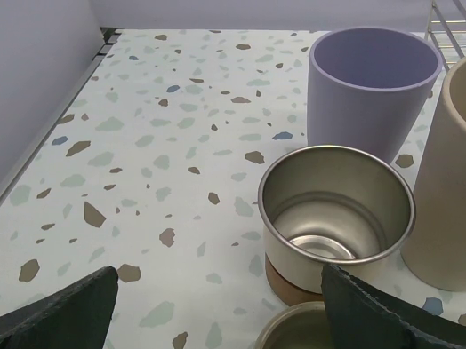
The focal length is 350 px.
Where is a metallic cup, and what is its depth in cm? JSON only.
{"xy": [335, 206], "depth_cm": 22.5}
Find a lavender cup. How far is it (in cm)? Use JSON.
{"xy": [373, 75], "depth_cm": 25.3}
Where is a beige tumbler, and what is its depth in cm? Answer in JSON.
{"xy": [461, 244], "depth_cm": 17.8}
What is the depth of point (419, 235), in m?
0.207
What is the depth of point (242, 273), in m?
0.243
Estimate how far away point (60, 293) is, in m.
0.112
